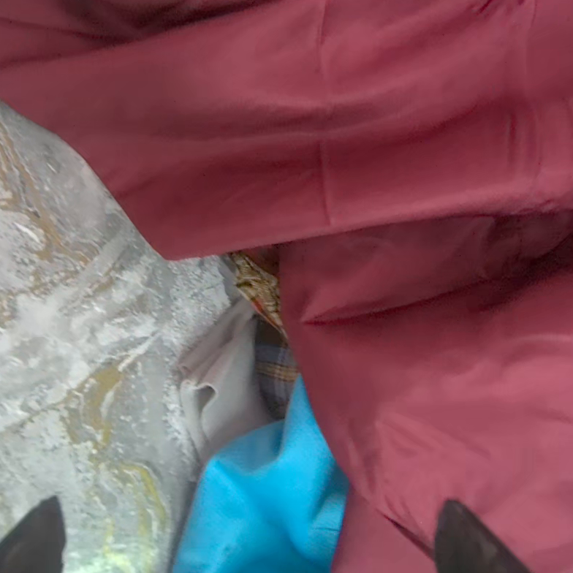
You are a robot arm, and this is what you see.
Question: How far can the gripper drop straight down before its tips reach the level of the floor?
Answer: 11.9 cm

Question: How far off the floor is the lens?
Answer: 20.2 cm

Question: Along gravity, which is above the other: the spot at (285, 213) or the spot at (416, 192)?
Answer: the spot at (416, 192)

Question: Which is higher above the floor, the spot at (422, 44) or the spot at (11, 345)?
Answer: the spot at (422, 44)

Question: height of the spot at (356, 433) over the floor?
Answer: 7.5 cm

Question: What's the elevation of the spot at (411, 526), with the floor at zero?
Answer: 8.1 cm

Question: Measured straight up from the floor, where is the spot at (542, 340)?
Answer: 12.5 cm

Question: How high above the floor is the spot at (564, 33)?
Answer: 12.2 cm

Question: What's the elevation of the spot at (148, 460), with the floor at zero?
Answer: 0.0 cm

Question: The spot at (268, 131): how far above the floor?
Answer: 5.1 cm

